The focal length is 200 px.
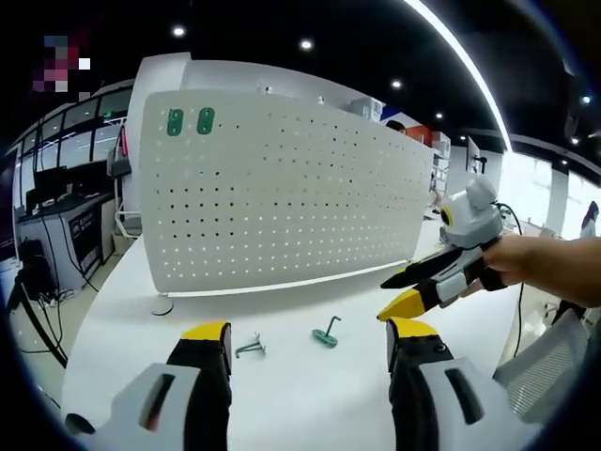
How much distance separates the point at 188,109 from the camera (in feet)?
0.744

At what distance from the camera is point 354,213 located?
1.393 ft

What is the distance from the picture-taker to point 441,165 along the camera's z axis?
3.733 meters

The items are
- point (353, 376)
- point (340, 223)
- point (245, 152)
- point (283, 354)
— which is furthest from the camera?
point (340, 223)

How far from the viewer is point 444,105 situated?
269.4 centimetres

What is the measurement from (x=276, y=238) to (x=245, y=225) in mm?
64

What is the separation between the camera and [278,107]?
11.28 inches

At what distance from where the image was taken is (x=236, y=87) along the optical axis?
2.085 meters

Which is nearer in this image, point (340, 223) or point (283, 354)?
point (283, 354)

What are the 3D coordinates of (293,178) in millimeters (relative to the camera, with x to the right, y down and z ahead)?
(-22, -91, 342)

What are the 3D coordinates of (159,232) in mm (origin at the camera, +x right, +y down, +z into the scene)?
(-247, 4, 269)

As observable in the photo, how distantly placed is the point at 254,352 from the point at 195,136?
33.5 centimetres

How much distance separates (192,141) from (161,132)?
0.059 m

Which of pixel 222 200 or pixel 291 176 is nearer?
pixel 222 200

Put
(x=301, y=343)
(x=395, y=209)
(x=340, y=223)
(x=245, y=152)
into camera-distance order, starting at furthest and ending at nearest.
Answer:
1. (x=395, y=209)
2. (x=340, y=223)
3. (x=245, y=152)
4. (x=301, y=343)

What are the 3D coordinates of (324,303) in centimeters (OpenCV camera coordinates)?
(3.7, 14.4, 36.8)

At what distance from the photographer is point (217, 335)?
0.082 m

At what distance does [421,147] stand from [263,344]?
59.5 cm

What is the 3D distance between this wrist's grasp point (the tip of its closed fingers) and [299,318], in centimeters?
22.3

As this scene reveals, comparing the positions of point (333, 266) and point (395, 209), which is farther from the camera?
point (395, 209)

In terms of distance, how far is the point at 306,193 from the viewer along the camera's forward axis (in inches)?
14.23

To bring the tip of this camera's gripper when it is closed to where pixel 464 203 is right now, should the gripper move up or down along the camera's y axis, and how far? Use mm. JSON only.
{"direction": "up", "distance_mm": 80}

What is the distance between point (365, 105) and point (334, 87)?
684mm

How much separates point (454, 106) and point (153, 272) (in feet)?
15.688

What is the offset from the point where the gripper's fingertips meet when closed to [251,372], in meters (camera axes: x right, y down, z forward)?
(-0.069, 0.136, 0.079)

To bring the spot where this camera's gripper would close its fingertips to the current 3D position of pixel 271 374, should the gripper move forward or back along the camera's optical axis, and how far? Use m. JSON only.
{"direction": "forward", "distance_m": 0.082}

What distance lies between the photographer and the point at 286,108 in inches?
11.52
